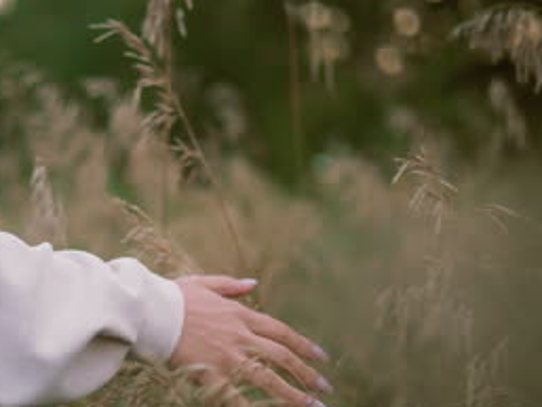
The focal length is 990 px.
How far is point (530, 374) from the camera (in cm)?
126.1
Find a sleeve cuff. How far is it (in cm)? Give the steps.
Position in the image: (161, 319)
Edges: (155, 361), (165, 279)
Size in the image = sqrt((165 - 155)**2 + (361 - 279)**2) = 83 px
Physical size ~ 7.7 cm
Distance from the camera = focal length * physical size / size in the image = 990 * 7.7 / 83 = 91.8 cm
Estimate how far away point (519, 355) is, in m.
1.283
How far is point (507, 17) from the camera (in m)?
1.222
